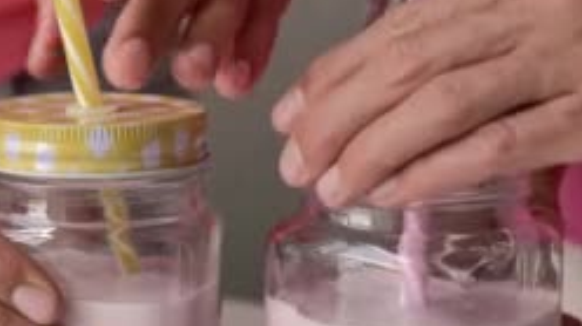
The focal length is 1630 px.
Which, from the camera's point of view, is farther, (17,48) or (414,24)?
(17,48)

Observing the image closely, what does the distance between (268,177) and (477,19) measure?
1037mm

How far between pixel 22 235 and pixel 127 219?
0.16 feet

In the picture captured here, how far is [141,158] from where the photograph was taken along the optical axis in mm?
659

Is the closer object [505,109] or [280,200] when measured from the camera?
[505,109]

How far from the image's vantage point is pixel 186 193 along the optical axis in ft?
2.31

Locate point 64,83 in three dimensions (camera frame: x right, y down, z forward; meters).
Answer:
(-0.15, -0.05, 1.09)

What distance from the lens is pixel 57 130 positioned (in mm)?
648

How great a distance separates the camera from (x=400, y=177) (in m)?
0.64

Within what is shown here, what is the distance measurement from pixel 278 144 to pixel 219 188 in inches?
3.0

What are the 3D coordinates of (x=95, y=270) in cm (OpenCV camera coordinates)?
(-8, 5, 69)

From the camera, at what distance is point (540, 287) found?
70 centimetres

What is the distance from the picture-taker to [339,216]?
70 cm

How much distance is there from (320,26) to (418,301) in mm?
986

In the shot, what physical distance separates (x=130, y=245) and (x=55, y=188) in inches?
1.9

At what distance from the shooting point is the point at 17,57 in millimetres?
1086

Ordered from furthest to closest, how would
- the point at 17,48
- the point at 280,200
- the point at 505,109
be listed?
the point at 280,200 > the point at 17,48 > the point at 505,109

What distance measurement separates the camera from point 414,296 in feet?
2.20

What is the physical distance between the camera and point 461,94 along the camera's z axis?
618 millimetres

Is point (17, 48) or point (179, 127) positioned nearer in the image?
point (179, 127)

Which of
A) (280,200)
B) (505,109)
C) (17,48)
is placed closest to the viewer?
(505,109)

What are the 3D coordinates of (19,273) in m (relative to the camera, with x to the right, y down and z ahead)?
(-0.11, 0.05, 0.67)

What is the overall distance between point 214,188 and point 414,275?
993 mm
